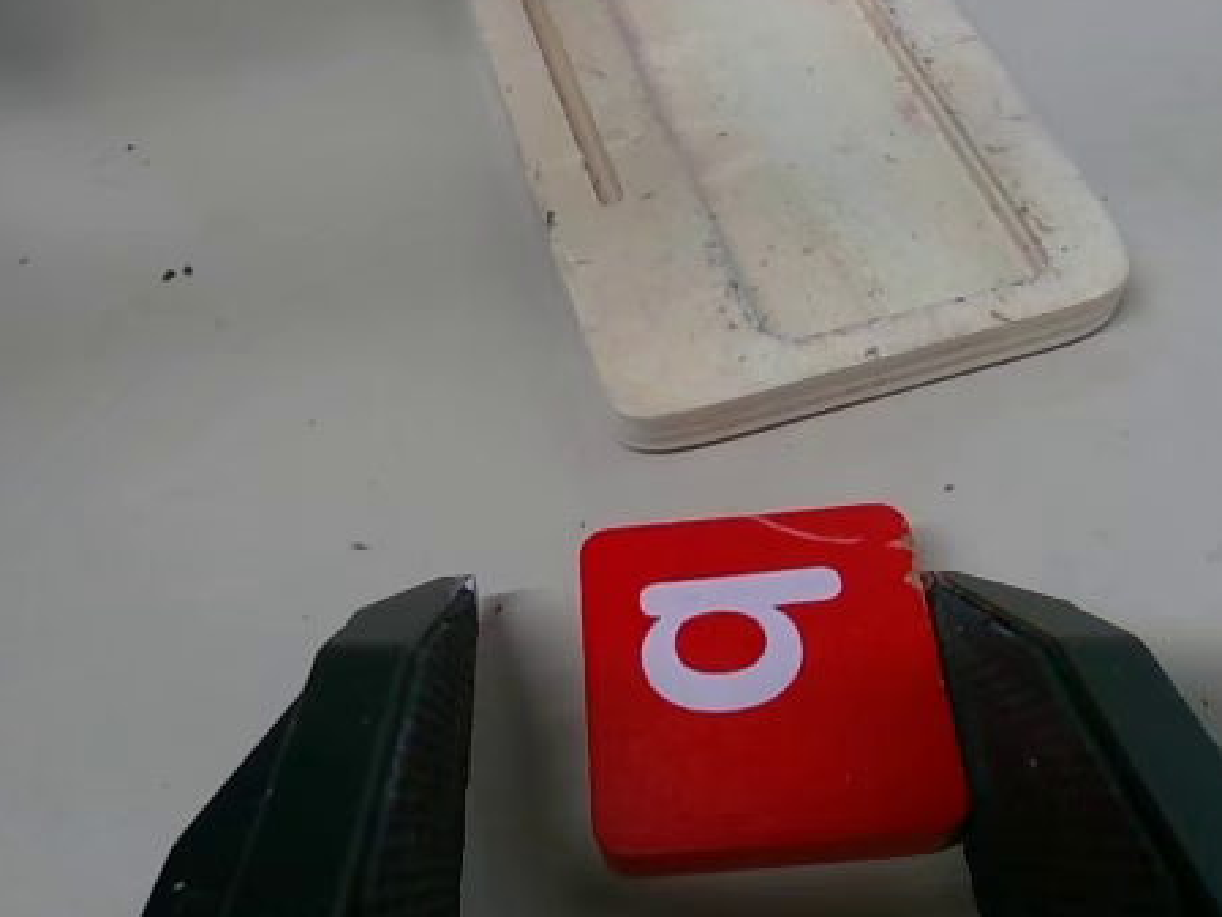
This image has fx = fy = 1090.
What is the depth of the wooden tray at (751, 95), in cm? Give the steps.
Physical span ≈ 6.2 cm
Edge pixels: (523, 168), (972, 25)
Span in the image = sqrt((972 - 523)^2 + (168 - 25)^2) = 471 px
Distance = focal length * physical span / span in the image = 1090 * 6.2 / 471 = 14.3 cm
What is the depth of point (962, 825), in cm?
9.0
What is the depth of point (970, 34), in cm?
13.9
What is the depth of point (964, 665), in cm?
9.2
